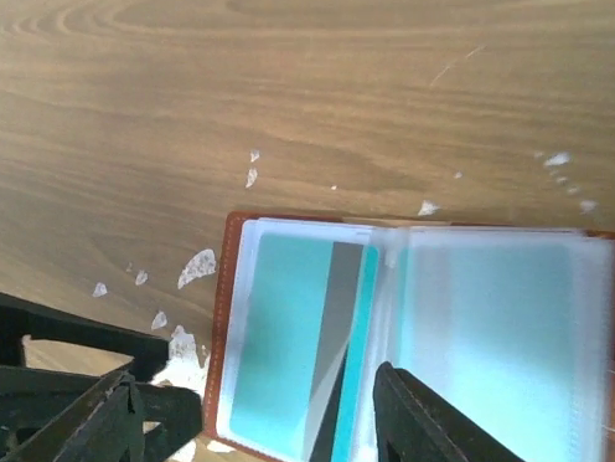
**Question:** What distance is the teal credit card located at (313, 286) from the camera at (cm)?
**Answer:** Around 19.4 cm.

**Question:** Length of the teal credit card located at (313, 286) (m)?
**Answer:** I make the teal credit card located at (313, 286) about 0.086 m.

